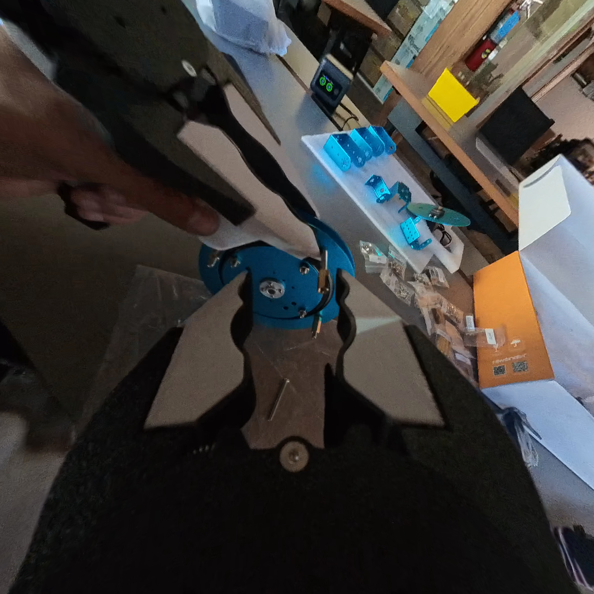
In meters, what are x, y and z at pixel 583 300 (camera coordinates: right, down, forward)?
(0.606, 0.008, 0.527)

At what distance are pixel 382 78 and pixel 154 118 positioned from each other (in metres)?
4.602

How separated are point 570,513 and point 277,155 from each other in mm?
576

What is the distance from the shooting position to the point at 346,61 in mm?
1954

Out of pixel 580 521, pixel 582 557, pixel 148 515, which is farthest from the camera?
pixel 580 521

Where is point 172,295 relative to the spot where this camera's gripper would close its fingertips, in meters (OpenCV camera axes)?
(-0.106, 0.014, 0.062)

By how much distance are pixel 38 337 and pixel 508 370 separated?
49.6 centimetres

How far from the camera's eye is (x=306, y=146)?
1.422 ft

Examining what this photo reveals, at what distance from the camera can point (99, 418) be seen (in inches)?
2.45

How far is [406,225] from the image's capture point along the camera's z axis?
0.449 metres

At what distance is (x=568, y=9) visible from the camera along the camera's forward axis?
334.3 centimetres

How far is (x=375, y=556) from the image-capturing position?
0.039 m

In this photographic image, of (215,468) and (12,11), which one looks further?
(12,11)

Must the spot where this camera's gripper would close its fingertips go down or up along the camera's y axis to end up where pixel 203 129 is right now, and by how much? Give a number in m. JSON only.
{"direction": "up", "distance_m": 0.056}

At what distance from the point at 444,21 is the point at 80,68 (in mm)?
2809

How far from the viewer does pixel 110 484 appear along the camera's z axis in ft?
0.166

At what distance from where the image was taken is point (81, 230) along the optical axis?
20.2 cm

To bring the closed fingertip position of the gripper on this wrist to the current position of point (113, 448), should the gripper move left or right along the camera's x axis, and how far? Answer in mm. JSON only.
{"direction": "left", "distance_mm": 41}

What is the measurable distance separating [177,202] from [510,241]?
1396 mm

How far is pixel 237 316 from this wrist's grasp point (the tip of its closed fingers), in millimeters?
63

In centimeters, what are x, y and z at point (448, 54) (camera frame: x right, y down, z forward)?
(112.3, -180.1, 185.2)

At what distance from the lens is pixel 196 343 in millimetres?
84

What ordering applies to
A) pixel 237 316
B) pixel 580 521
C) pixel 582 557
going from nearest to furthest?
pixel 237 316, pixel 582 557, pixel 580 521

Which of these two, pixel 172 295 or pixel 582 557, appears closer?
pixel 172 295

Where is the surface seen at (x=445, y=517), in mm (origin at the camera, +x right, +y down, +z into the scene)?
(26, 38, 43)

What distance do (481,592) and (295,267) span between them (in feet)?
0.515

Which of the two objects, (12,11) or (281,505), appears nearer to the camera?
(281,505)
